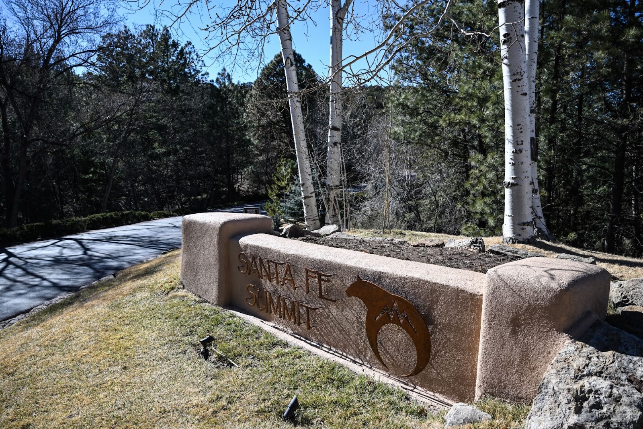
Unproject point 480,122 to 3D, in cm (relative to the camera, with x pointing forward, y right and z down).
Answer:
(884, 370, -214)

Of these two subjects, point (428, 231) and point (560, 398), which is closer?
point (560, 398)

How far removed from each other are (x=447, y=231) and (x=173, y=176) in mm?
23674

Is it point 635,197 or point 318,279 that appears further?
point 635,197

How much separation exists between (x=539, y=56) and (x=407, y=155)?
15.0 feet

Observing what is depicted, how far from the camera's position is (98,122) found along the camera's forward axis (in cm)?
2191

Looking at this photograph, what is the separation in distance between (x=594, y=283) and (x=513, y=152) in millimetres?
3838

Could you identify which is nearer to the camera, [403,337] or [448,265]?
[403,337]

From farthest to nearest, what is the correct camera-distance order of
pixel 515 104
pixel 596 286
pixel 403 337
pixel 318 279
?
pixel 515 104, pixel 318 279, pixel 403 337, pixel 596 286

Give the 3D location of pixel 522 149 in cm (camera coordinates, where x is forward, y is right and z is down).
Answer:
(554, 294, -95)

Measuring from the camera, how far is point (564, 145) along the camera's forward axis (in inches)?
351

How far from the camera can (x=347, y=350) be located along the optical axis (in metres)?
3.42

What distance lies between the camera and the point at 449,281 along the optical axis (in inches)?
102

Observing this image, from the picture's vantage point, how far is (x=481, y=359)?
7.69 feet

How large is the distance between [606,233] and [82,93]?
28441 mm

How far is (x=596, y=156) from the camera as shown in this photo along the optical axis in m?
9.48

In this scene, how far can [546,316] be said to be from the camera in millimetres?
2064

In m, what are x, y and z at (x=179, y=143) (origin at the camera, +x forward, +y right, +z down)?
(29.36, -10.96, -5.46)

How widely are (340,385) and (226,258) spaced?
7.97ft

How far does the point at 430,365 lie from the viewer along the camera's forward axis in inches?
108

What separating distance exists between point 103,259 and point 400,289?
1089 centimetres

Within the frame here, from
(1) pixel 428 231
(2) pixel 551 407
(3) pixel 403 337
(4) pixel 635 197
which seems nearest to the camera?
(2) pixel 551 407

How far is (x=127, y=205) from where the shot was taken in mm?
31172
